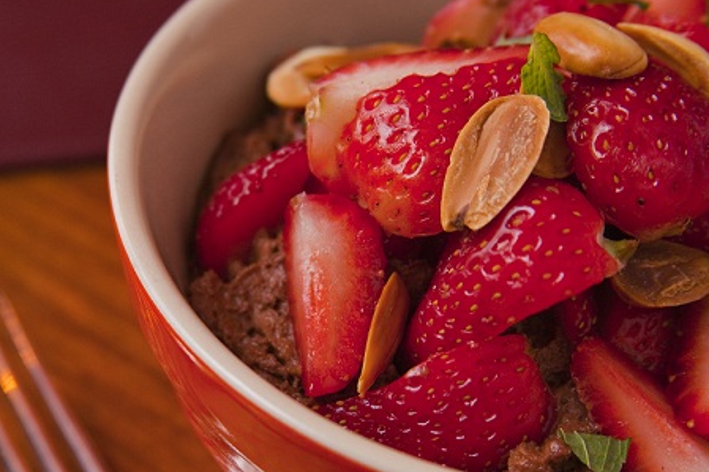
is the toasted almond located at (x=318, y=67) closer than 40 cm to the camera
Yes

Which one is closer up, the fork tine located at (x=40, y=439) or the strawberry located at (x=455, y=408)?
I'd say the strawberry.

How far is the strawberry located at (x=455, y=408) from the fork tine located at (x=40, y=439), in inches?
It comes to 3.4 in.

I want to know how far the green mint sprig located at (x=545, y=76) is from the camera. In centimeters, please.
About 22.6 cm.

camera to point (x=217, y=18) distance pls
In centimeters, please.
26.9 cm, roughly.

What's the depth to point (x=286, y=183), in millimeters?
Its depth is about 252 mm.

